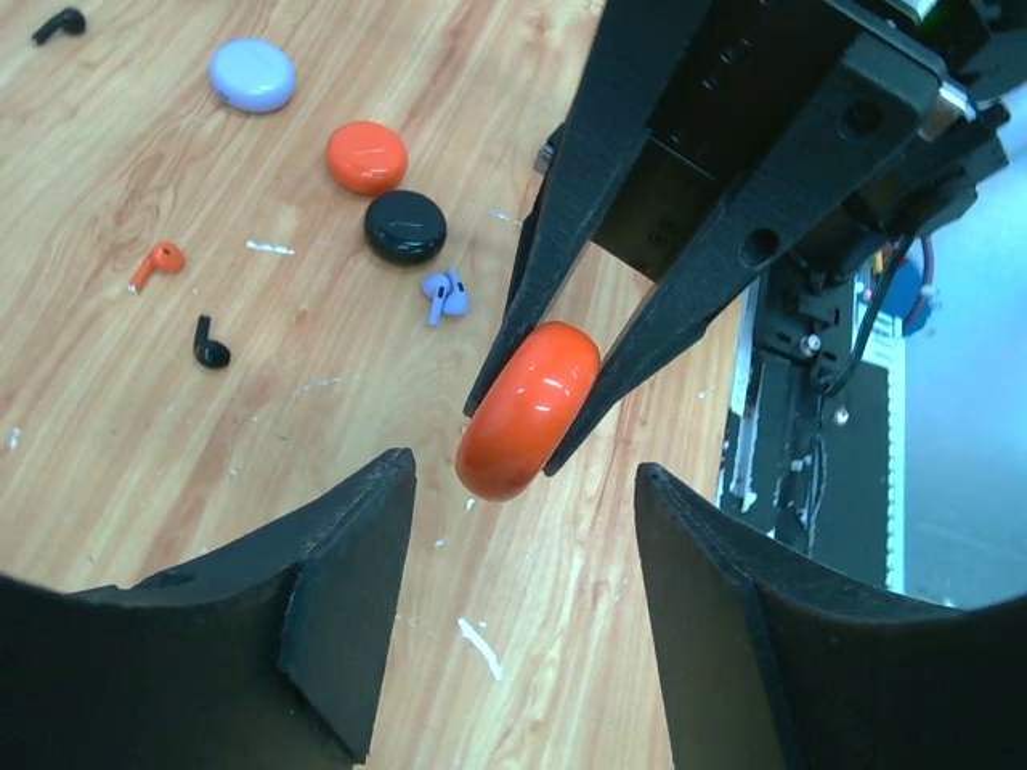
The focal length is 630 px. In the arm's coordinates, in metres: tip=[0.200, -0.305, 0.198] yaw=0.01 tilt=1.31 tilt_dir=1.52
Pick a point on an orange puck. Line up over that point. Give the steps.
Orange puck: pixel (522, 421)
Going straight down, the gripper lands at: (519, 470)
Offset right in the picture ≈ -0.001 m
Offset up in the picture ≈ 0.009 m
Picture right, in the arm's axes = (cos(yaw), sin(yaw)) = (cos(0.01), sin(0.01)) = (1.000, 0.010)
Picture up, in the arm's axes = (-sin(yaw), cos(yaw)) = (-0.010, 1.000)
Move = offset right * picture right + offset up * picture up = -0.001 * (1.000, 0.010) + 0.009 * (-0.010, 1.000) = (-0.001, 0.009) m
New position = tip + move = (0.200, -0.305) + (-0.001, 0.009) = (0.199, -0.296) m
Distance to move = sqrt((-0.001)^2 + 0.009^2) = 0.009 m
Lined up before moving (within 0.02 m)? 0.009 < 0.02, so yes
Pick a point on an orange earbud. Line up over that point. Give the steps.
Orange earbud: pixel (166, 257)
Going straight down, the gripper lands at: (519, 470)
Offset right in the picture ≈ -0.162 m
Offset up in the picture ≈ 0.155 m
Picture right, in the arm's axes = (cos(yaw), sin(yaw)) = (cos(0.01), sin(0.01)) = (1.000, 0.010)
Picture up, in the arm's axes = (-sin(yaw), cos(yaw)) = (-0.010, 1.000)
Move = offset right * picture right + offset up * picture up = -0.162 * (1.000, 0.010) + 0.155 * (-0.010, 1.000) = (-0.164, 0.153) m
New position = tip + move = (0.200, -0.305) + (-0.164, 0.153) = (0.036, -0.152) m
Distance to move = sqrt((-0.164)^2 + 0.153^2) = 0.224 m
Lined up before moving (within 0.02 m)? 0.224 >= 0.02, so no
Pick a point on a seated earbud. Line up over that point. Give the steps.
Seated earbud: pixel (437, 289)
Going straight down, the gripper lands at: (519, 470)
Offset right in the picture ≈ -0.017 m
Offset up in the picture ≈ 0.158 m
Picture right, in the arm's axes = (cos(yaw), sin(yaw)) = (cos(0.01), sin(0.01)) = (1.000, 0.010)
Picture up, in the arm's axes = (-sin(yaw), cos(yaw)) = (-0.010, 1.000)
Move = offset right * picture right + offset up * picture up = -0.017 * (1.000, 0.010) + 0.158 * (-0.010, 1.000) = (-0.019, 0.158) m
New position = tip + move = (0.200, -0.305) + (-0.019, 0.158) = (0.181, -0.147) m
Distance to move = sqrt((-0.019)^2 + 0.158^2) = 0.159 m
Lined up before moving (within 0.02 m)? 0.159 >= 0.02, so no
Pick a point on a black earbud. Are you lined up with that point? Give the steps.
Black earbud: pixel (212, 353)
Going straight down, the gripper lands at: (519, 470)
Offset right in the picture ≈ -0.129 m
Offset up in the picture ≈ 0.103 m
Picture right, in the arm's axes = (cos(yaw), sin(yaw)) = (cos(0.01), sin(0.01)) = (1.000, 0.010)
Picture up, in the arm's axes = (-sin(yaw), cos(yaw)) = (-0.010, 1.000)
Move = offset right * picture right + offset up * picture up = -0.129 * (1.000, 0.010) + 0.103 * (-0.010, 1.000) = (-0.130, 0.102) m
New position = tip + move = (0.200, -0.305) + (-0.130, 0.102) = (0.070, -0.203) m
Distance to move = sqrt((-0.130)^2 + 0.102^2) = 0.165 m
Lined up (within 0.02 m)? 0.165 >= 0.02, so no
